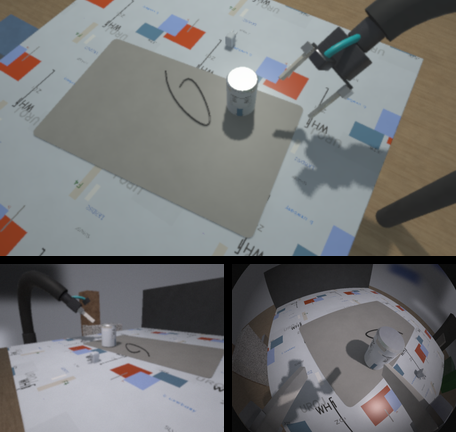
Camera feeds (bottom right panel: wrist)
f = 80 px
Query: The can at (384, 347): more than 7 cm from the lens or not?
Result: Yes
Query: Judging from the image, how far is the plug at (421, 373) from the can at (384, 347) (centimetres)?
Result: Somewhere around 24.1 cm.
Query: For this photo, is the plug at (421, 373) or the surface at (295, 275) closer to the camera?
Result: The plug at (421, 373) is nearer the lens.
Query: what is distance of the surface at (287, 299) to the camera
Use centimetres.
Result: 45.4 cm or so.
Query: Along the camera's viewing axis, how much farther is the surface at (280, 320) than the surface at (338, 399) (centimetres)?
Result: The surface at (280, 320) sits 17.1 cm further back.
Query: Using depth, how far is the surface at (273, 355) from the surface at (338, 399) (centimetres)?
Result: About 29.0 cm, straight-line.
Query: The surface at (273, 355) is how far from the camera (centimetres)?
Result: The camera is 22.2 cm from the surface at (273, 355).
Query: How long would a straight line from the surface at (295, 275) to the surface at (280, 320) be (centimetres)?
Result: About 39.6 cm, straight-line.
